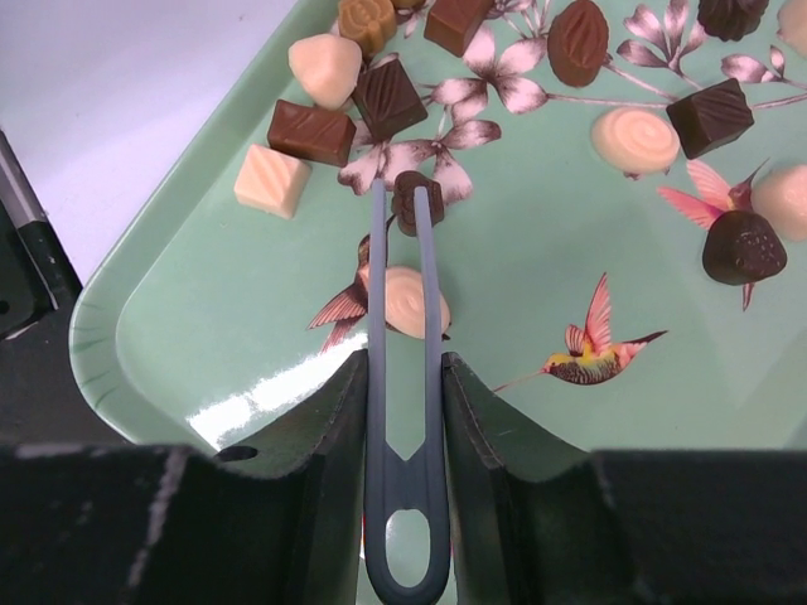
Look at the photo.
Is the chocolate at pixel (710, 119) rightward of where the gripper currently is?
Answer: Yes
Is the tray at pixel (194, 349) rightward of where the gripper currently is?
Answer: No
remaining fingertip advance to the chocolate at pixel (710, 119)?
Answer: 11.4 cm
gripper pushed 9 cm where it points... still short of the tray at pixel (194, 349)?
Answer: No
